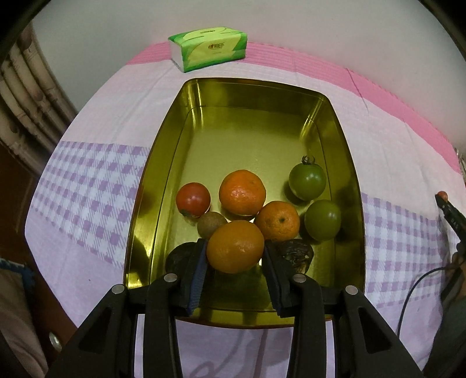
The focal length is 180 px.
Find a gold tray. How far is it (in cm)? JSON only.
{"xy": [151, 186], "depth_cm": 13.9}
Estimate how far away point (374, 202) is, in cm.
17.3
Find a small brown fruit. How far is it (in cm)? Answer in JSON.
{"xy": [210, 223], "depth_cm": 13.9}
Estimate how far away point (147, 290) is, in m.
0.070
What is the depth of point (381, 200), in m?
0.175
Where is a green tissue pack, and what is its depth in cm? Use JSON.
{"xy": [209, 48], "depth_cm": 23.5}
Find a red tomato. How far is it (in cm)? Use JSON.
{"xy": [192, 199], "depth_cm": 14.2}
